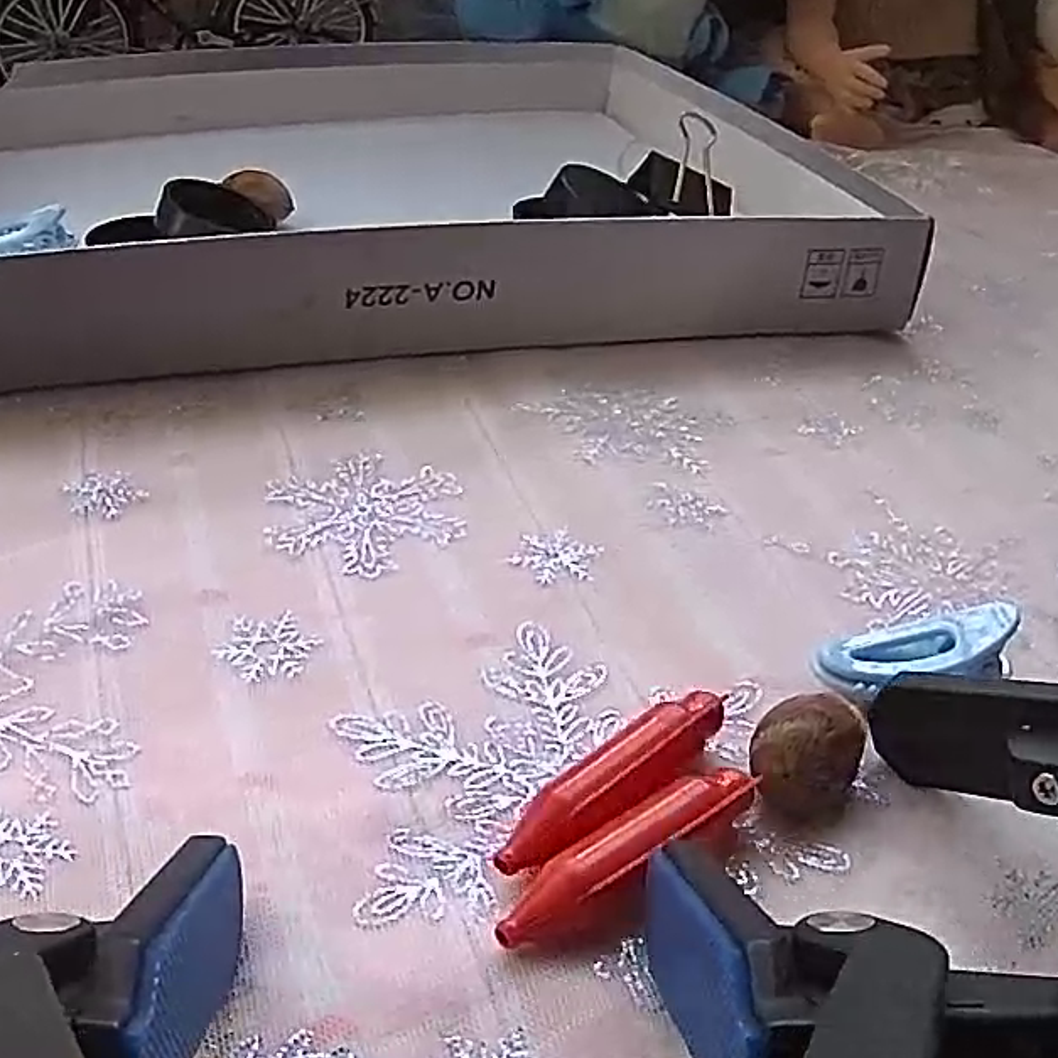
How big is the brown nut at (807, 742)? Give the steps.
Physical size ≈ 2.1 cm
Opposite edges: (807, 692), (807, 829)
Size in the image = 829 - 692 = 137 px
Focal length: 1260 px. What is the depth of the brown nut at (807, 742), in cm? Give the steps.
Distance = focal length · physical size / size in the image = 1260 · 2.1 / 137 = 19.3 cm
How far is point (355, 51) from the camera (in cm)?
47.5
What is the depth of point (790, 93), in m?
0.524
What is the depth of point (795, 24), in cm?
53.3
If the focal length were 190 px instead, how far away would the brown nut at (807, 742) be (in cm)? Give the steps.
Distance = focal length · physical size / size in the image = 190 · 2.1 / 137 = 2.9 cm
